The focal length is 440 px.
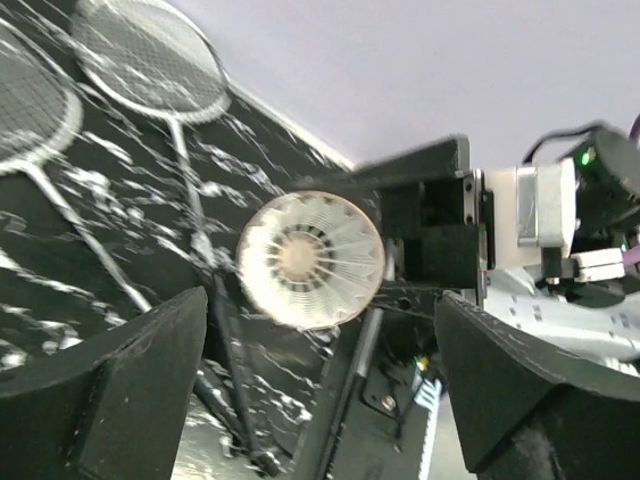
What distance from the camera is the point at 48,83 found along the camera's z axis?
0.527 metres

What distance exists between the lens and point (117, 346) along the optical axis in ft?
0.310

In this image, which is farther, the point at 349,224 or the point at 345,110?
the point at 345,110

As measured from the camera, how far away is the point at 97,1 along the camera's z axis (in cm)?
61.6

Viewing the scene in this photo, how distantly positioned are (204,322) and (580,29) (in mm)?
612

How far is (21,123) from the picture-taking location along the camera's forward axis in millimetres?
491

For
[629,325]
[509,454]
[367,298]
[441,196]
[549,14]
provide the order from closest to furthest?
[509,454] → [367,298] → [441,196] → [629,325] → [549,14]

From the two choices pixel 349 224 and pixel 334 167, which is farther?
pixel 334 167

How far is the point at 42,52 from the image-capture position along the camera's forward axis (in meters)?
0.542

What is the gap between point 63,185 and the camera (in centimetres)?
48.5

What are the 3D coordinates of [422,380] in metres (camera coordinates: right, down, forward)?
(0.141, 0.193, 0.604)

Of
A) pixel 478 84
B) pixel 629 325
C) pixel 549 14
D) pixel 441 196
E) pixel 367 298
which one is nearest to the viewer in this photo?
pixel 367 298

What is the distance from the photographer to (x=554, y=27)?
553mm

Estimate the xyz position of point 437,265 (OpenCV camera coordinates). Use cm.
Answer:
(7.7, 1.7, 29.2)

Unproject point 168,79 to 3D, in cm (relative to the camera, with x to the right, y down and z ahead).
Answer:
(-21.2, -22.5, 62.1)

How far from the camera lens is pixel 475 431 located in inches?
4.31

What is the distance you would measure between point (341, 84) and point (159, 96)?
0.275 meters

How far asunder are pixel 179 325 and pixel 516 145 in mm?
685

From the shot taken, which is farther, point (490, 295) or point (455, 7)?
point (455, 7)

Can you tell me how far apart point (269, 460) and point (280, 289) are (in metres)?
0.294

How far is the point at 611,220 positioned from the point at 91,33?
2.088ft

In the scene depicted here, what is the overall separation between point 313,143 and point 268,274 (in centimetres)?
51.5

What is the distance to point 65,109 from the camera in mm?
520
